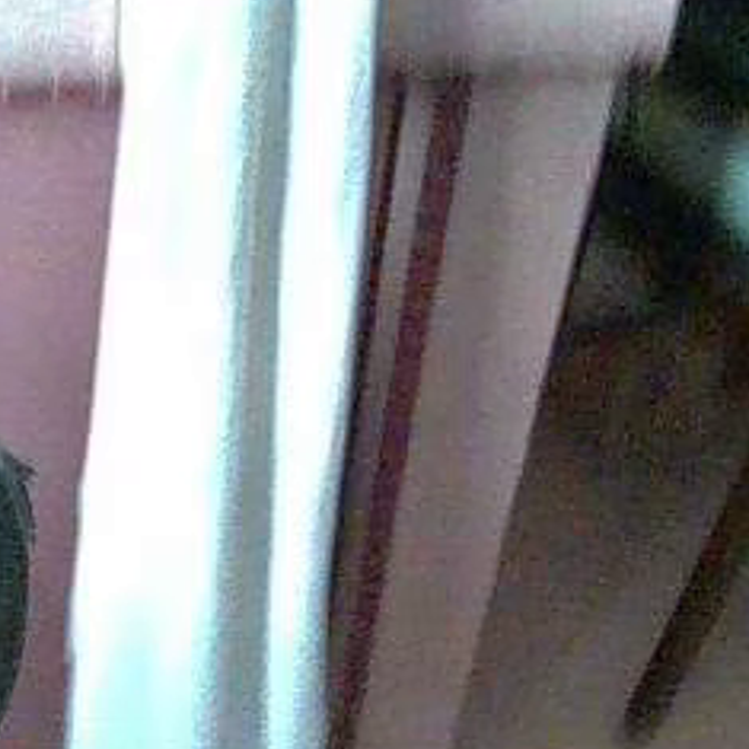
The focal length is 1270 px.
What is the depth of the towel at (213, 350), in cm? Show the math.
Real size ≈ 10.8 cm
Edge pixels: (100, 341), (348, 362)
Size in the image = sqrt((348 - 100)^2 + (362 - 341)^2) = 249 px
Distance from the camera = focal length * real size / size in the image = 1270 * 10.8 / 249 = 55.1 cm
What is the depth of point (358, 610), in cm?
83.9
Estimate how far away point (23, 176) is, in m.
0.56
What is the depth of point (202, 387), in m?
0.55
